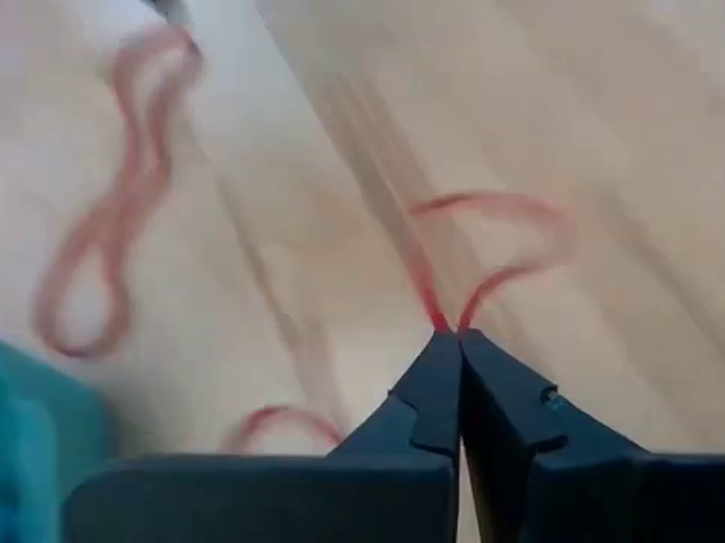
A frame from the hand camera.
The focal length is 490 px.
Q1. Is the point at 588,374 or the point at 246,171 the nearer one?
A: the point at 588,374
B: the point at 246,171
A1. A

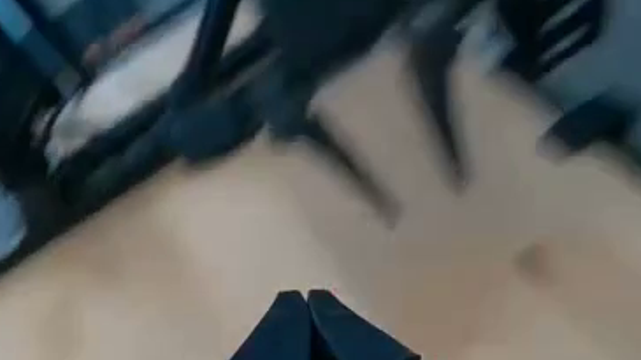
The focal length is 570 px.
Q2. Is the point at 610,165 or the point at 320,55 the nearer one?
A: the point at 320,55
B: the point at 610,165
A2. A

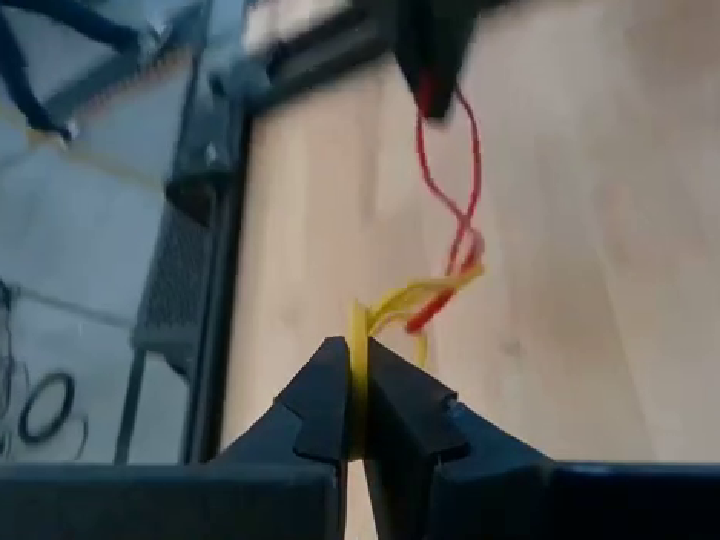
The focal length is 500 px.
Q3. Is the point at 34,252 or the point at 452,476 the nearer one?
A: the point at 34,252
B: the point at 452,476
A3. B

